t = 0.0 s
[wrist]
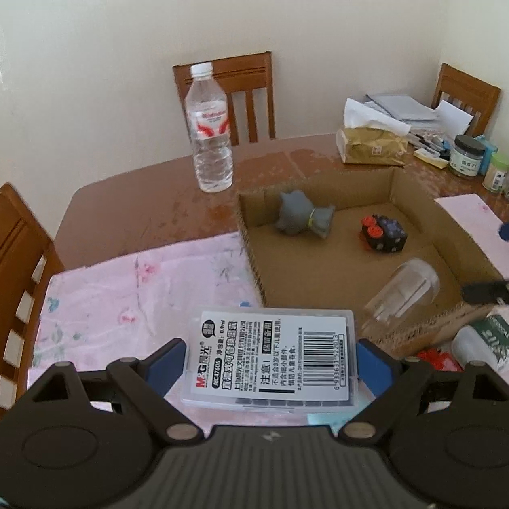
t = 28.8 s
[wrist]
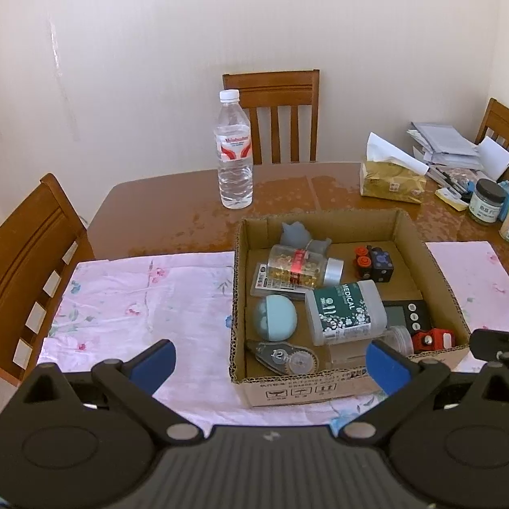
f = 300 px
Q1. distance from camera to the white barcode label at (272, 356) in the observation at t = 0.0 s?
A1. That's 0.141m.

